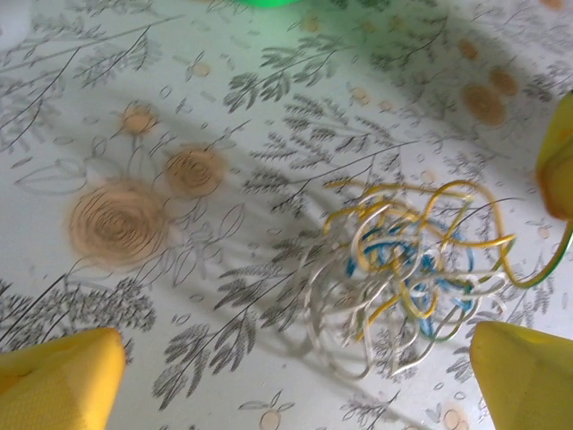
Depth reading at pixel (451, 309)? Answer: 18.4 centimeters.
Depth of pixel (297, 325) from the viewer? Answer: 15.7 centimeters.
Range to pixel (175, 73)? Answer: 18.8 centimeters.
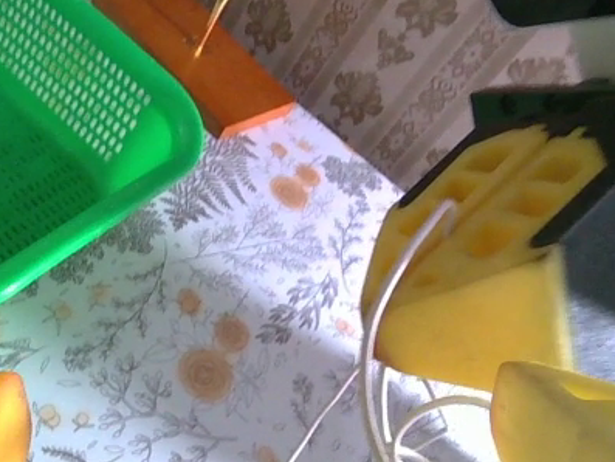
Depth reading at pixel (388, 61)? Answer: 68.0 centimeters.
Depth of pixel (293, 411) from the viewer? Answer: 43.4 centimeters.
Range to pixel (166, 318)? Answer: 42.4 centimeters.
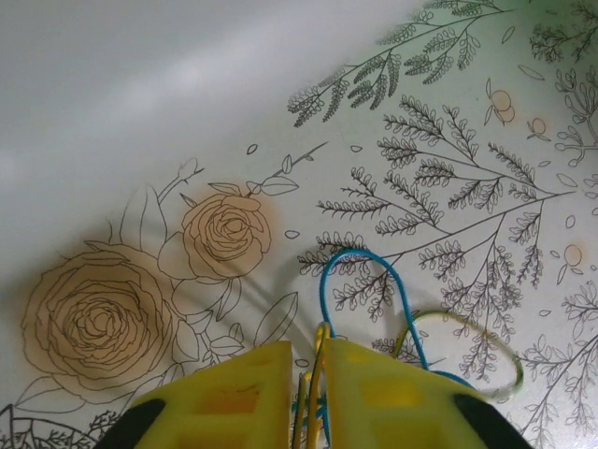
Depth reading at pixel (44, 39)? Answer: 10.3 centimeters.
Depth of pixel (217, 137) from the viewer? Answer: 11.3 centimeters.
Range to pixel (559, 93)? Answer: 15.4 centimeters.
